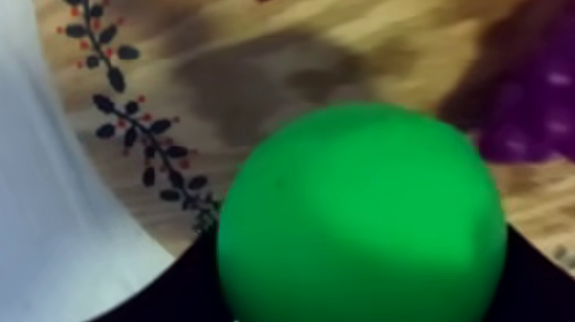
How far away from the viewer does the spot at pixel (114, 237) sit, in millimeters? 228 millimeters
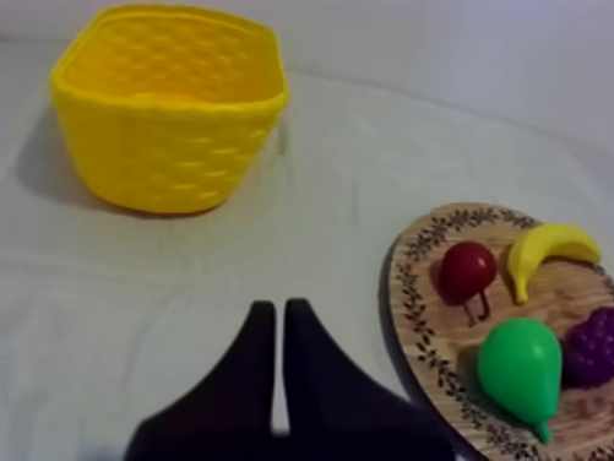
How far away from the viewer does the spot at pixel (451, 318) sit, in millimeters? 381 millimeters
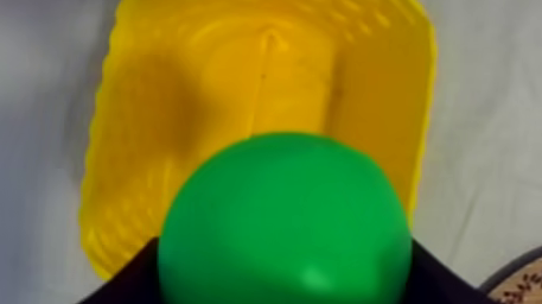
How far away from the viewer does the spot at pixel (394, 4) sit, in millimeters? 274 millimeters
